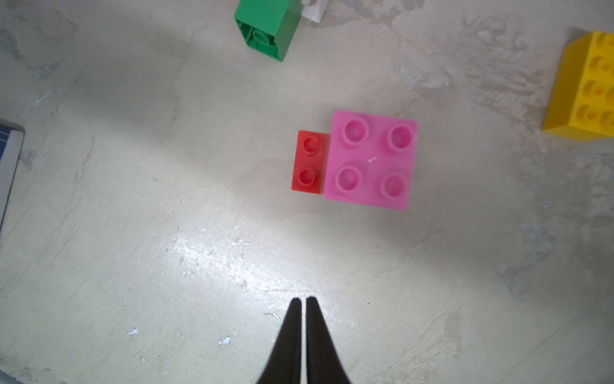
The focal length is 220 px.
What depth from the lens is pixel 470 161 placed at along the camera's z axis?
17.7 centimetres

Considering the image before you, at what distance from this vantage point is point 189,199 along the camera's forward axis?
0.606 feet

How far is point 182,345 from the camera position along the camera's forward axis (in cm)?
18.6

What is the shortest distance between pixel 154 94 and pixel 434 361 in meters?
0.318

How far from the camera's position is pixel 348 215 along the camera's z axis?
18.2 cm

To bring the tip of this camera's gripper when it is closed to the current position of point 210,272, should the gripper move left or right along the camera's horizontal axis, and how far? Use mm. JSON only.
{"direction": "left", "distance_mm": 80}

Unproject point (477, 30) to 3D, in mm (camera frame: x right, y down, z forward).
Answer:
(141, -120, 175)

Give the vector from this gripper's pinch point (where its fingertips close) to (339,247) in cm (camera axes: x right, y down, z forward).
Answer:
(3.0, -0.6, 8.7)

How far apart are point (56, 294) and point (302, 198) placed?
0.230 m

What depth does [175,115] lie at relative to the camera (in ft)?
0.604

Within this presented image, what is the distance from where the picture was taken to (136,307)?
187 millimetres

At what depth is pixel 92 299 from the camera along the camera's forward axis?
0.188m

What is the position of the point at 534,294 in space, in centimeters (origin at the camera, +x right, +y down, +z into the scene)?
(19.2, 8.1, 17.9)

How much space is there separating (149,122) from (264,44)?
0.115 meters

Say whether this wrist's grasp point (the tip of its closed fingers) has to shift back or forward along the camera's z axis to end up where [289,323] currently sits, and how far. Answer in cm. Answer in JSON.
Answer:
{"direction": "back", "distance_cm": 1.7}

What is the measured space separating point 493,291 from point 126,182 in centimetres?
32.3

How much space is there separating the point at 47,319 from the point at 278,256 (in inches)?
8.29

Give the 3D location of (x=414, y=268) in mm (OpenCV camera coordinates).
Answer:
(94, 62, 182)

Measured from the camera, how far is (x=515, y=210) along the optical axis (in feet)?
0.582

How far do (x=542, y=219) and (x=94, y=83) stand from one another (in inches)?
15.47

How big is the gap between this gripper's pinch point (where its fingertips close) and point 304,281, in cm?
9.1

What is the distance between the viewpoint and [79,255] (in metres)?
0.188
